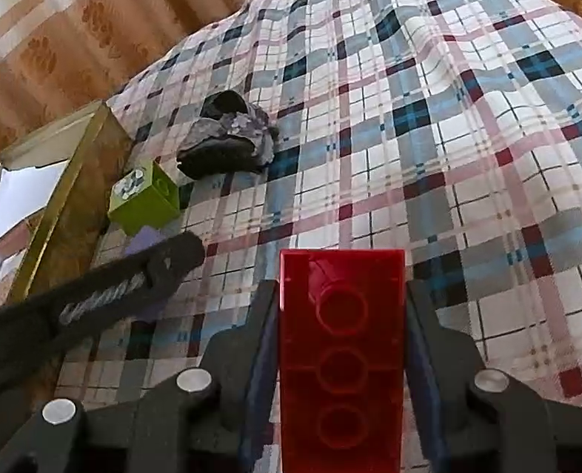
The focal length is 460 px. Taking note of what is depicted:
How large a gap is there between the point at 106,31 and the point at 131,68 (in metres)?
0.081

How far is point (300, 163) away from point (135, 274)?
5.55 inches

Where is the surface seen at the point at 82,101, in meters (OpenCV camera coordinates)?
(-0.424, -0.255, 0.817)

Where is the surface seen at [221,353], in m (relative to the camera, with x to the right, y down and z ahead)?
(-0.015, 0.024, 0.092)

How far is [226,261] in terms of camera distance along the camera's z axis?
0.810 feet

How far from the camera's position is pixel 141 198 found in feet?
0.919

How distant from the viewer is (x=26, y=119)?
2.753ft

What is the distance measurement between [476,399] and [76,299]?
114 mm

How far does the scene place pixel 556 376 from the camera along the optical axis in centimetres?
12.3

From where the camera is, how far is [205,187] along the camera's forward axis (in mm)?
300

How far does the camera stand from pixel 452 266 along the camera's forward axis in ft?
0.564

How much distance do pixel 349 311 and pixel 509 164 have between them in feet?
0.391

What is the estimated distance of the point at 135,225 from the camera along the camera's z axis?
0.958ft

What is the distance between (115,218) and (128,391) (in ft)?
0.378

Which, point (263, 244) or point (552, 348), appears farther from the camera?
point (263, 244)

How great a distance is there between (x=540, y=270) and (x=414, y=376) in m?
0.085

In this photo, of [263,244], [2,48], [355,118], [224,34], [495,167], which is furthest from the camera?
[2,48]

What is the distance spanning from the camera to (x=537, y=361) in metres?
0.130

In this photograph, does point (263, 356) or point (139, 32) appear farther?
point (139, 32)

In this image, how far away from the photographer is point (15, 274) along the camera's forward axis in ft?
0.814

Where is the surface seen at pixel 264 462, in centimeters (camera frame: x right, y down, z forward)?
(-1.2, 8.9, 16.3)

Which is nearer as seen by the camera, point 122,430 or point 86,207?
point 122,430

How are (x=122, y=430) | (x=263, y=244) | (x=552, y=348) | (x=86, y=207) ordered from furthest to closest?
(x=86, y=207) → (x=263, y=244) → (x=552, y=348) → (x=122, y=430)
